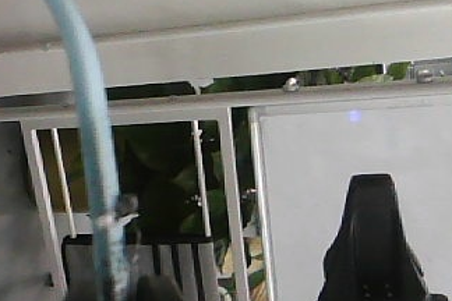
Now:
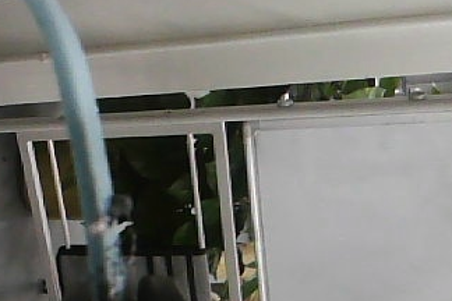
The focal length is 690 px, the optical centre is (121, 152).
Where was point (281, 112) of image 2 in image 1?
[287, 96]
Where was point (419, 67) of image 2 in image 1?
[427, 52]
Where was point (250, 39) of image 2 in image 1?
[255, 26]
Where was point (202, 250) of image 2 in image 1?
[209, 238]
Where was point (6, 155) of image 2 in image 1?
[11, 147]
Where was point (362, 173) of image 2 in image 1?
[369, 159]
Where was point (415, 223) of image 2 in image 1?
[423, 209]
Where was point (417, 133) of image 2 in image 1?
[426, 116]
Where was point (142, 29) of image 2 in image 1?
[147, 17]
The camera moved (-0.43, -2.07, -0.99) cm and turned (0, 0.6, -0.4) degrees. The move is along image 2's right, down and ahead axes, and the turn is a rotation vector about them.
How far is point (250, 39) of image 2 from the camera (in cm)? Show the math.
In image 1: (255, 26)
Lens distortion: small
With the camera's turn undone = (255, 26) rotated by (0, -0.6, 0.4) degrees = (248, 27)
Parallax in y = 27 - 39 = -12 px
Pixels from centre = 27 - 152 = -125 px
Depth = (focal length * move down - pixels from centre * move ahead) / parallax = (690 * (-2.07) - (-125) * (-0.99)) / (-12) = (-1428.3 - 123.75) / (-12) = -1552.05 / (-12) = 129.3 cm
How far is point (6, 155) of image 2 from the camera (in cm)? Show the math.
In image 1: (11, 147)
Lens distortion: small
With the camera's turn undone = (11, 147) rotated by (0, -0.6, 0.4) degrees = (4, 146)
Parallax in y = 146 - 155 = -9 px, too small to triangulate
Depth ~ 185.1 cm
